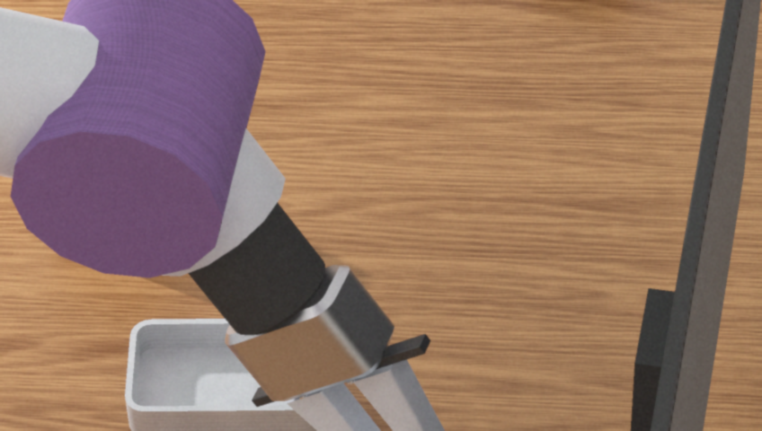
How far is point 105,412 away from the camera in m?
1.947

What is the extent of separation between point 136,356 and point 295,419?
0.392 feet

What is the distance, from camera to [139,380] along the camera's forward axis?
6.432 ft

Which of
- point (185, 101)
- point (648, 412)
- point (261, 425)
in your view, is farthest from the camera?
point (261, 425)

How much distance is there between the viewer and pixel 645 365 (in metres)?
1.604

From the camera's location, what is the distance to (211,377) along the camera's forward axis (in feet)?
6.432

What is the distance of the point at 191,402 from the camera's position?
6.387 ft

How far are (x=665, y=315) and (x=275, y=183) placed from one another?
0.253m

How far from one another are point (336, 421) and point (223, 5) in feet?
0.793

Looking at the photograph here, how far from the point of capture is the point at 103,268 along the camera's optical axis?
1.503 meters

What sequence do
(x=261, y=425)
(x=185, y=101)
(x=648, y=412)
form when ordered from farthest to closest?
(x=261, y=425), (x=648, y=412), (x=185, y=101)

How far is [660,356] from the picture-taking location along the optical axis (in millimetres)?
1607

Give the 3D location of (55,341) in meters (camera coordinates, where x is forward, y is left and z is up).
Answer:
(1.989, 0.222, -0.086)

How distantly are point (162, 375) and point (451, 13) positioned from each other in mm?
399

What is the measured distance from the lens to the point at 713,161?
145.8 centimetres

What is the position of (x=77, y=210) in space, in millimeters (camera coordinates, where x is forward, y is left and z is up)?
(1472, 153, 2)

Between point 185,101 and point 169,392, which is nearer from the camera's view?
point 185,101

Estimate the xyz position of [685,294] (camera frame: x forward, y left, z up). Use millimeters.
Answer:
(1399, -146, -38)

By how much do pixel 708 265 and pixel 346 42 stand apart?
0.672 metres

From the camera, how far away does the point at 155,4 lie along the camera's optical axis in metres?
1.484

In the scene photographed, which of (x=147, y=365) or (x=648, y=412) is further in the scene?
(x=147, y=365)

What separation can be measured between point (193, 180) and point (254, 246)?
3.14 inches

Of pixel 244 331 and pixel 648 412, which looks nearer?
pixel 244 331
